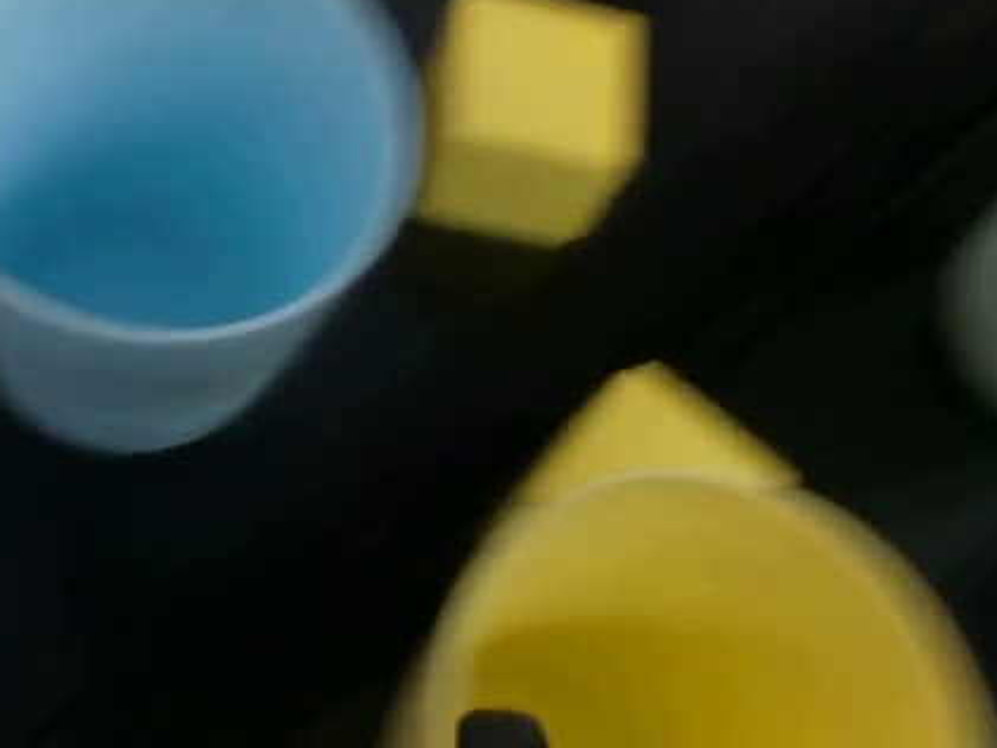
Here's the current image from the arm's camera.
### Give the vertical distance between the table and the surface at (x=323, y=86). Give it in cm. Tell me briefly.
Its height is 8.5 cm.

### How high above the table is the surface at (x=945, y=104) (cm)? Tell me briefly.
Its height is 0.0 cm.

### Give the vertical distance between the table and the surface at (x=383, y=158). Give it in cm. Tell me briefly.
Its height is 9.2 cm.

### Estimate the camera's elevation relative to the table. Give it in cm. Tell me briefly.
The camera is at 28.1 cm.

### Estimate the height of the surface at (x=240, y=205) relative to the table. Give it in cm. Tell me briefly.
Its height is 4.3 cm.

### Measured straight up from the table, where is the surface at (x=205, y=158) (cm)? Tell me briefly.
It's 4.8 cm up.

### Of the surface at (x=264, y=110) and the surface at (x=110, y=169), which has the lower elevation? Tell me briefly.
It's the surface at (x=110, y=169).

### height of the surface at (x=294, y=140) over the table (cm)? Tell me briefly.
Its height is 7.0 cm.

